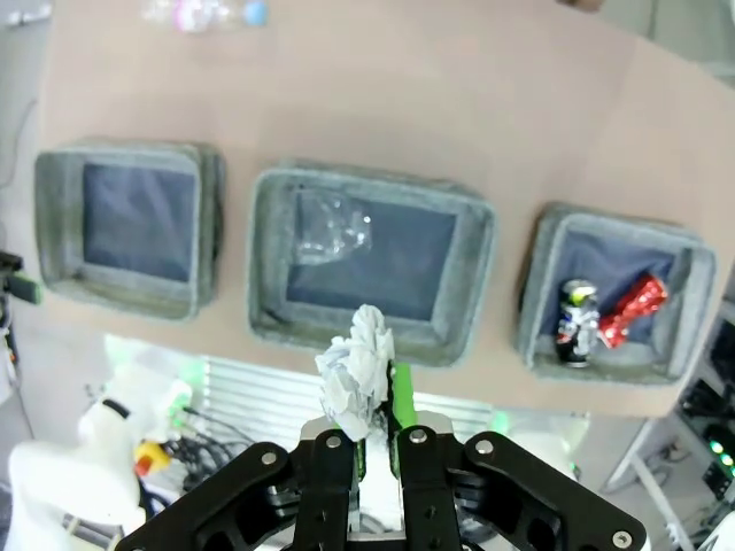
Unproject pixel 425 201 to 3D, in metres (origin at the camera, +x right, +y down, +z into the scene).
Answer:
(0.077, -0.107, 0.524)

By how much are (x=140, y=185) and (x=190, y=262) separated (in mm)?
136

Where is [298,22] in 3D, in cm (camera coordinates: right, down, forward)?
(-8.5, -33.7, 46.0)

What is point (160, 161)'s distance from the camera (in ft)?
1.700

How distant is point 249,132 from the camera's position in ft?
1.679

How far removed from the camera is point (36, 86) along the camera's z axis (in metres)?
1.269

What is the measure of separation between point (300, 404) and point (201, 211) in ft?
1.574

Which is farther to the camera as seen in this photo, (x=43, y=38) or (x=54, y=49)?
(x=43, y=38)

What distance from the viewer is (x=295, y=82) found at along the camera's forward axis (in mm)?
488

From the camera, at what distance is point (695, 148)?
1.563ft

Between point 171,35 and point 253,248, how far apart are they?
33.3 cm

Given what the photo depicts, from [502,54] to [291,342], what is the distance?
46.1 cm

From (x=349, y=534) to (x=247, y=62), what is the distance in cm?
54.9

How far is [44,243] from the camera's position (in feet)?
1.654

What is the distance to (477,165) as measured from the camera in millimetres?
514

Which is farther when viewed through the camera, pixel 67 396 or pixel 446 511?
pixel 67 396

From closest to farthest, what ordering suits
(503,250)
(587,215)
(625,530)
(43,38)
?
(625,530) → (587,215) → (503,250) → (43,38)

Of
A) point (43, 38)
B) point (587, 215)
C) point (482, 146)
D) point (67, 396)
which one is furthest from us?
point (67, 396)

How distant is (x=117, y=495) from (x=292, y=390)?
402 millimetres

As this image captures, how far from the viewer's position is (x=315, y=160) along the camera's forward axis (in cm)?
52.1

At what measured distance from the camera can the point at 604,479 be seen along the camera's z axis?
1806mm

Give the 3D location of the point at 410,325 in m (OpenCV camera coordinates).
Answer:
(0.064, 0.055, 0.587)

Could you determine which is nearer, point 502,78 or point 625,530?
point 625,530
